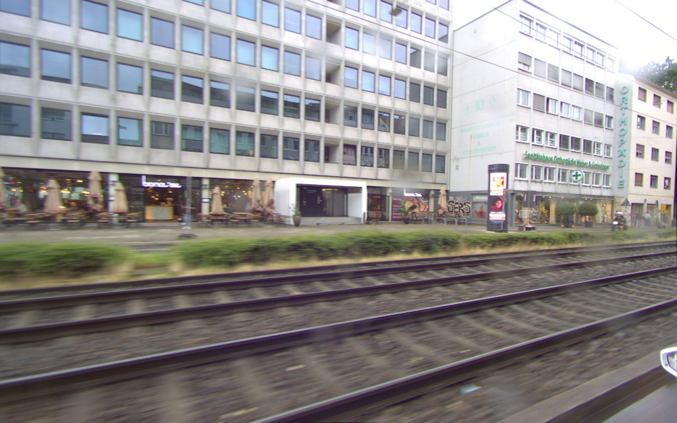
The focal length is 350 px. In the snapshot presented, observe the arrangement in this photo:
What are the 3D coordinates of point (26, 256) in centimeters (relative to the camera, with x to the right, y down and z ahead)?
(-563, 72, 622)

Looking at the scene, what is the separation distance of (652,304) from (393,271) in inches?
192

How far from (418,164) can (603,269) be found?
86.8ft

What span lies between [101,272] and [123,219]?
16.5 meters

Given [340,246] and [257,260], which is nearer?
[257,260]

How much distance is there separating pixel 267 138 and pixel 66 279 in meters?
57.7

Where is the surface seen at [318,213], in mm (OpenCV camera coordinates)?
(-1843, -78, 28546)

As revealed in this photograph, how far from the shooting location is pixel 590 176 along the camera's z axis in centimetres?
3922

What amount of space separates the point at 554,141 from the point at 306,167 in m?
25.3

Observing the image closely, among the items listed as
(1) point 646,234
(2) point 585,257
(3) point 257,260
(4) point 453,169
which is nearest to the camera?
(3) point 257,260

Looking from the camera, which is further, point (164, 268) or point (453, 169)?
point (453, 169)

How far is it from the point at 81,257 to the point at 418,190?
3230 cm

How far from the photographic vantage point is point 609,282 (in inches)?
311

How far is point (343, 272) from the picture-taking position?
808cm

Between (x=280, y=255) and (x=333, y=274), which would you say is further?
(x=280, y=255)

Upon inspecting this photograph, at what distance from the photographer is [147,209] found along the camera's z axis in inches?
1007

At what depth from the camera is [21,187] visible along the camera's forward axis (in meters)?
25.0

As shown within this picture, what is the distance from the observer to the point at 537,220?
33.7 meters

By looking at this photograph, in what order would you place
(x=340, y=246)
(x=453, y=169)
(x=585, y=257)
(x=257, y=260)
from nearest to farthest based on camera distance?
(x=257, y=260) → (x=340, y=246) → (x=585, y=257) → (x=453, y=169)

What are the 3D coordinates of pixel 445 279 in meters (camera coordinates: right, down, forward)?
(2.24, 1.35, 7.48)

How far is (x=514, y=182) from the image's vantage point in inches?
1255

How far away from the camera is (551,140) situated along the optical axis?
35.2 meters

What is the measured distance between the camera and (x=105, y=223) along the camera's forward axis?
829 inches
